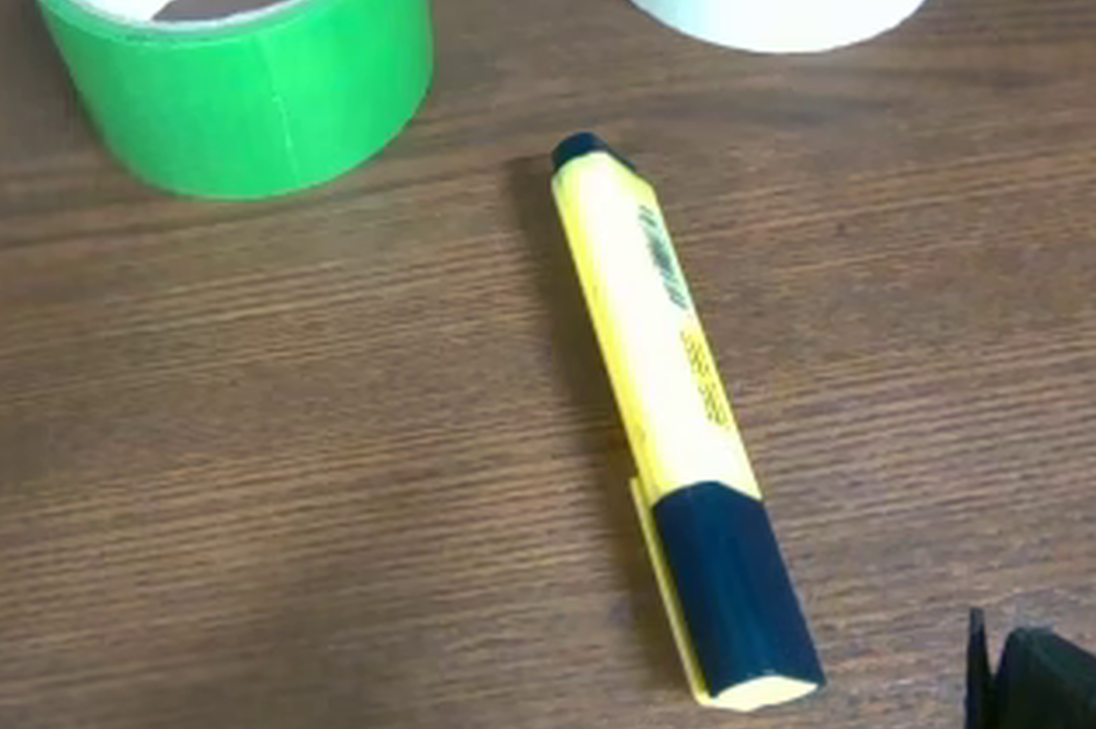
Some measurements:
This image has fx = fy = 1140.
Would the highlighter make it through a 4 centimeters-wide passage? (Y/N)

Y

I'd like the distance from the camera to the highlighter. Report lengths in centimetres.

Approximately 18.6 centimeters

